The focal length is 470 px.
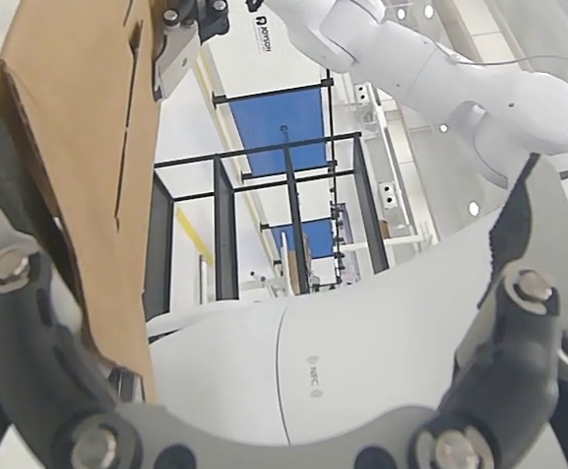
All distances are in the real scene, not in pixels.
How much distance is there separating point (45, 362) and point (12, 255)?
0.064 feet

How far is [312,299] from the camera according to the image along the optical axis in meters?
0.572

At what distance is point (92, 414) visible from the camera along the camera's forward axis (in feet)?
0.234

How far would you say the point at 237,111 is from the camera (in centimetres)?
414.0

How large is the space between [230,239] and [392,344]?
1.814 m

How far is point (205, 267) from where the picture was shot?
332.1 cm

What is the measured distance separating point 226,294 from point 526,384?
6.841ft

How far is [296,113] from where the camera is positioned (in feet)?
13.314

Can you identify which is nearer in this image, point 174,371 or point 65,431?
point 65,431

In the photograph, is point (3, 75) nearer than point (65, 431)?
No

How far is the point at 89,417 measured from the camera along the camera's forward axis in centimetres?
7.1

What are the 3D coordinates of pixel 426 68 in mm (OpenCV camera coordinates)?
(169, -193, 530)

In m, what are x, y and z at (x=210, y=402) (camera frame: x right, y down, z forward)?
(-0.077, 0.172, 0.528)

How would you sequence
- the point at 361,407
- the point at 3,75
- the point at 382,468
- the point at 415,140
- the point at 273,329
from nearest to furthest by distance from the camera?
the point at 382,468
the point at 3,75
the point at 361,407
the point at 273,329
the point at 415,140

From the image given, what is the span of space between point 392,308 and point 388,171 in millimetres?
5292

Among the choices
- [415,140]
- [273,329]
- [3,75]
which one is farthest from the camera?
[415,140]

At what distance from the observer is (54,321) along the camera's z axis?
79mm

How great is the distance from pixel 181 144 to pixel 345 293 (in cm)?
273.1

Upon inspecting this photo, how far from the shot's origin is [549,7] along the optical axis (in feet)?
14.073

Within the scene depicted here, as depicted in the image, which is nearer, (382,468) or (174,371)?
(382,468)

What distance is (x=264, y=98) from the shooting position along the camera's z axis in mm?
4056

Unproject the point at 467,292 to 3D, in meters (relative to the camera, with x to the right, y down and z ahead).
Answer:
(0.169, 0.052, 0.451)

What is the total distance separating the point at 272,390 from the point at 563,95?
44.7 cm
